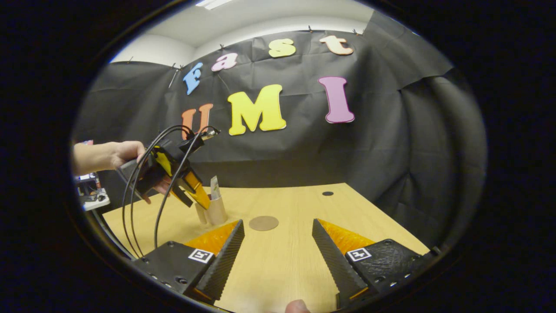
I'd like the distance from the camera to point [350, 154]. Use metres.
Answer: 0.680 metres
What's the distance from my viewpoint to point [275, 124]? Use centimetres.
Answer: 76.6 centimetres
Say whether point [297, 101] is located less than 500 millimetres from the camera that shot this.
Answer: No
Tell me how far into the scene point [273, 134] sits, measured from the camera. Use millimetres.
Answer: 772 millimetres
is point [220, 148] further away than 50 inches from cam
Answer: No
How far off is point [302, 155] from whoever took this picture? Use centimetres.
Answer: 74.3 centimetres
